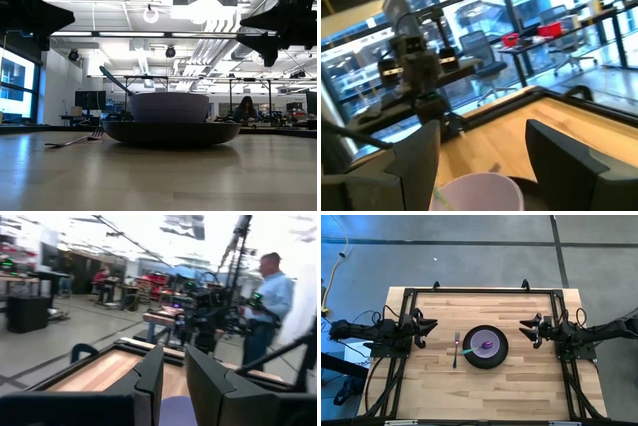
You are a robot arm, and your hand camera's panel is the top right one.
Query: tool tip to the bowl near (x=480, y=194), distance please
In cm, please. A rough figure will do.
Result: 28 centimeters
